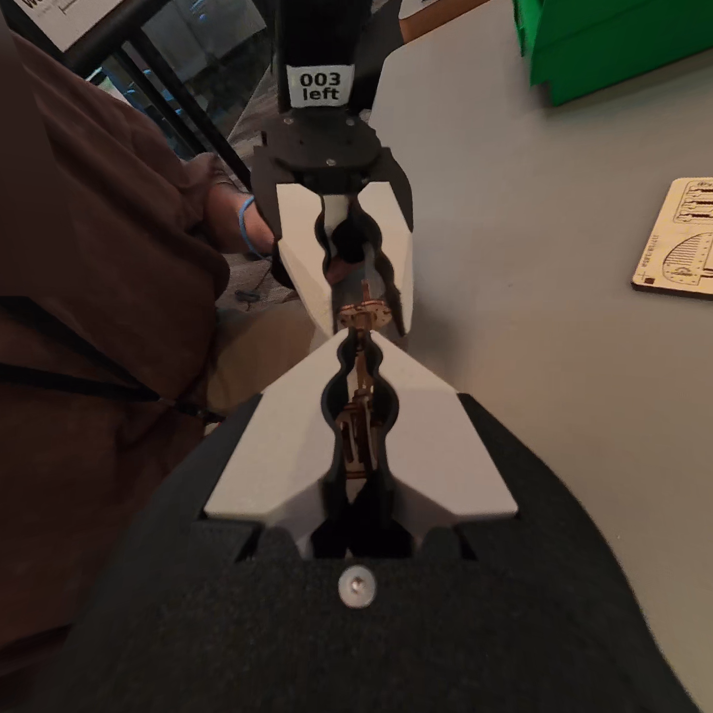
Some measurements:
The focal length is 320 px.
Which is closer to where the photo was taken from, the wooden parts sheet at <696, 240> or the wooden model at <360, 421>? The wooden model.
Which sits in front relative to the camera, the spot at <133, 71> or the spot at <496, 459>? The spot at <496, 459>.
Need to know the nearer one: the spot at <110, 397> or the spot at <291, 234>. The spot at <291, 234>.
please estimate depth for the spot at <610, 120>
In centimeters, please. Around 26.4 cm.
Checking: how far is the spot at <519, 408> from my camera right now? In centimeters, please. Around 18.9 cm.
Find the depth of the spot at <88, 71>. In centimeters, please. Around 41.5 cm.
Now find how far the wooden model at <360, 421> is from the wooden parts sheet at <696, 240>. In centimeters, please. Around 22.5 cm.
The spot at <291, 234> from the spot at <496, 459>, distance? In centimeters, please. Around 15.7 cm.
